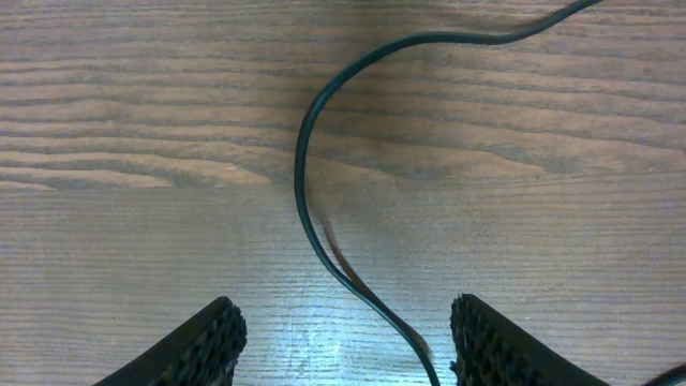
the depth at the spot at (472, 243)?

Approximately 7.9in

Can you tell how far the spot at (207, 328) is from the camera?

Approximately 2.9in

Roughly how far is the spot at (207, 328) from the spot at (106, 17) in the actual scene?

Approximately 9.0in

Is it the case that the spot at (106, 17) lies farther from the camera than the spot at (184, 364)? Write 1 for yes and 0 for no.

1

